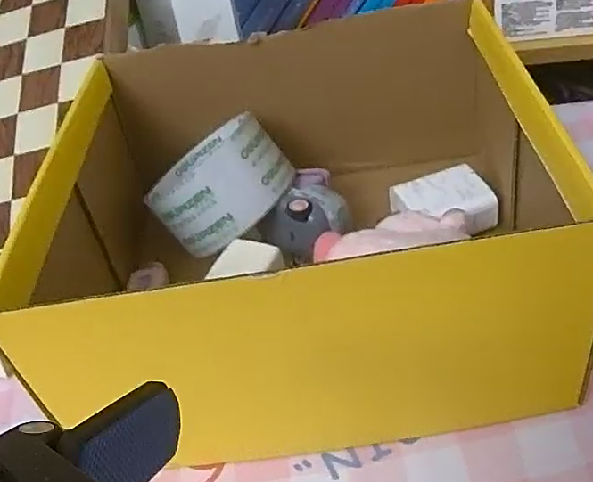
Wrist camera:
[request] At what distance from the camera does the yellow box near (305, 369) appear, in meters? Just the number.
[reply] 0.256
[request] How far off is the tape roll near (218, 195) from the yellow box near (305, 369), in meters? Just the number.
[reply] 0.137
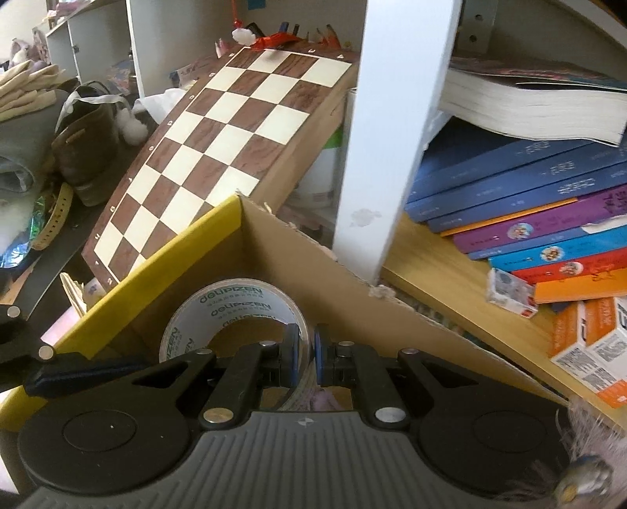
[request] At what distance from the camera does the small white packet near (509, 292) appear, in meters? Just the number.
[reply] 0.211
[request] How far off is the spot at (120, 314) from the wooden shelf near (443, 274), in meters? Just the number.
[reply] 0.245
